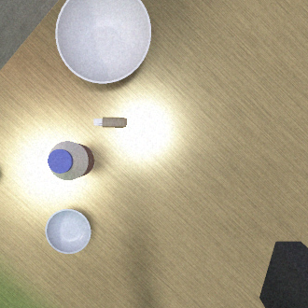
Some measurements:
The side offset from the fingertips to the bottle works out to 2.2 in to the left.
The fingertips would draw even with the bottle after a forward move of 11.2 in.
